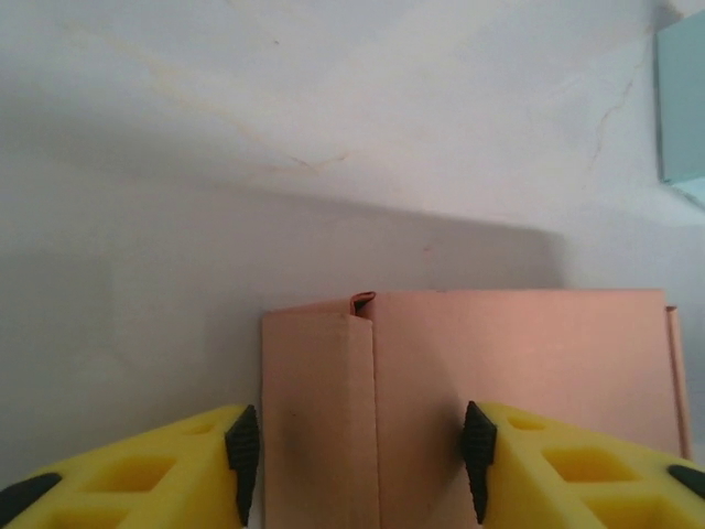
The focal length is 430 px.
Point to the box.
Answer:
(518, 398)

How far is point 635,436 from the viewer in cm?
14.2

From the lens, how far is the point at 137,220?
95mm

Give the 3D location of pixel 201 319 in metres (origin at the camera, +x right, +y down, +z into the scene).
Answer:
(-0.036, 0.013, 0.101)

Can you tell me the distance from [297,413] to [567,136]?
187 mm

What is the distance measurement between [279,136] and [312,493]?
3.42 inches

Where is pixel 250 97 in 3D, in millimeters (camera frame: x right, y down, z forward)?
(-27, -43, 112)

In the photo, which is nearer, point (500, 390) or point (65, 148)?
point (65, 148)

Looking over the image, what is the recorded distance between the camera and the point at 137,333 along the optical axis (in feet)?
0.306

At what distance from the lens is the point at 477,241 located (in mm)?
162

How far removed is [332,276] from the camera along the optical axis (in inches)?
4.85

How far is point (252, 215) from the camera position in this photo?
111 millimetres

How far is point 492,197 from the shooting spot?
6.67 inches

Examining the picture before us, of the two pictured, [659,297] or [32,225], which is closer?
[32,225]

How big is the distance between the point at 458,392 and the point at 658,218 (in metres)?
0.241

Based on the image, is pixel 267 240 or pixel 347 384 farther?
pixel 267 240

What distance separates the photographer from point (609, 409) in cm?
13.5

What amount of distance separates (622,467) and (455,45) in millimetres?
150
